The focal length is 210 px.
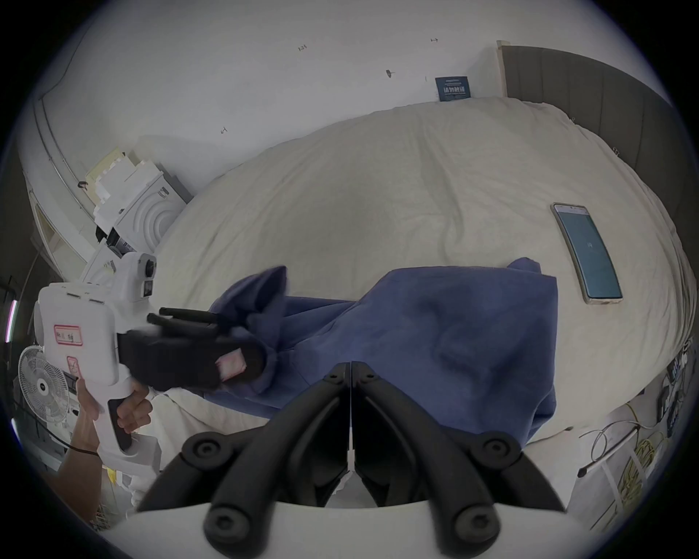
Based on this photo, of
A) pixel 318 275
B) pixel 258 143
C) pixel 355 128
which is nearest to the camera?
pixel 318 275

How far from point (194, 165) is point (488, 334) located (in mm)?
1754

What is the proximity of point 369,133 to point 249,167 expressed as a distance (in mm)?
603

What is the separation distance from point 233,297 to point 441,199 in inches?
11.81

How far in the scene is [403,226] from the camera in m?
0.27

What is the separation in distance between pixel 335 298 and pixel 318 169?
14.91 inches

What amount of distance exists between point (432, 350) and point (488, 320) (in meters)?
0.05

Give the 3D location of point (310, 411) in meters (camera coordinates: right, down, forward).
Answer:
(-0.014, 0.047, 0.063)

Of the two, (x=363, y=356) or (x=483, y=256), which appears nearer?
(x=363, y=356)

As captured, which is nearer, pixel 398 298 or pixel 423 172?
pixel 398 298

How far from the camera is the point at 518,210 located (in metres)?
0.22

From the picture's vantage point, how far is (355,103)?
794mm

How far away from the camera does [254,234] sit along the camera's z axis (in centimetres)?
39.6

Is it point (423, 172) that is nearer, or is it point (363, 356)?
point (363, 356)

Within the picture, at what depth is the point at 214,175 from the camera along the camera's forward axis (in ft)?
3.73

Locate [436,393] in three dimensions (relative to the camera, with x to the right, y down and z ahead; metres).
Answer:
(0.067, 0.087, 0.135)

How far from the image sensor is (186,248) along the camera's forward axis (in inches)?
21.68

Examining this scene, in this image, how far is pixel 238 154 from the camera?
103.0 cm

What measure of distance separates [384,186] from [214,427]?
18.64 inches

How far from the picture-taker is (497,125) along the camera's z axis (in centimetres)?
35.1

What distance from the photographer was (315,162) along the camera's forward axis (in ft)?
1.67

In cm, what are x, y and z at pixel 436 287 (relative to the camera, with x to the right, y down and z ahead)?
(7.9, 0.7, 17.6)

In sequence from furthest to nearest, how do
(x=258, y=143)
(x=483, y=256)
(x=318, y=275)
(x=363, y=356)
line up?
(x=258, y=143) → (x=318, y=275) → (x=483, y=256) → (x=363, y=356)
